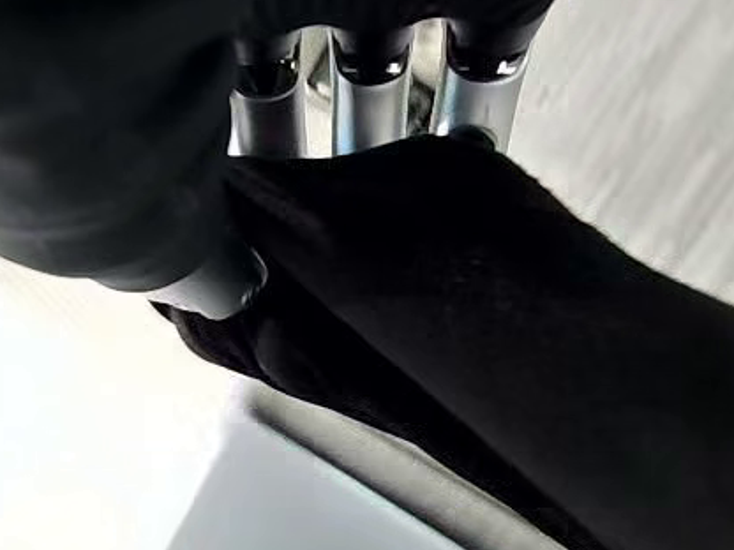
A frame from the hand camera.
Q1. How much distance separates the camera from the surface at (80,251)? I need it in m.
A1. 0.074 m or so.

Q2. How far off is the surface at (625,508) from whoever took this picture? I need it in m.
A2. Roughly 0.096 m.

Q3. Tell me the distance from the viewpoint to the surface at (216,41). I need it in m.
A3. Maybe 0.064 m.

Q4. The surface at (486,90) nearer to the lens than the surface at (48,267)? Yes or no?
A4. no

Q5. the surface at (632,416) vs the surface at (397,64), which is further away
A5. It would be the surface at (397,64).

